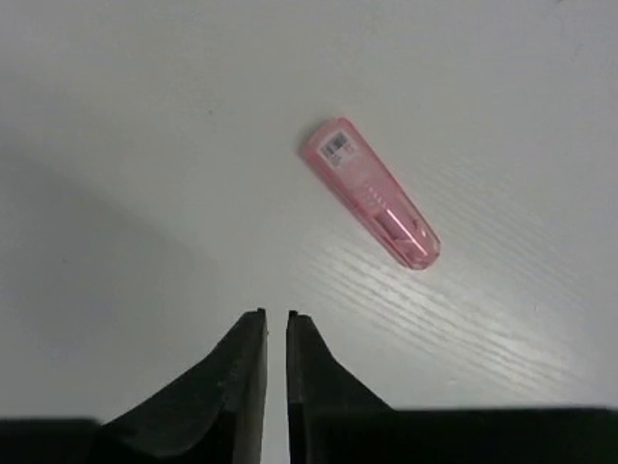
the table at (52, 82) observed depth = 266 millimeters.
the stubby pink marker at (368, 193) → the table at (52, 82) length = 159 millimeters.
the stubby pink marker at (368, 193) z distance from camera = 270 millimeters.
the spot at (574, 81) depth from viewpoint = 294 millimeters.
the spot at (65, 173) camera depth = 267 millimeters.
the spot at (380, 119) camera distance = 283 millimeters.
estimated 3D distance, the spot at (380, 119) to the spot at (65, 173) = 154 millimeters.
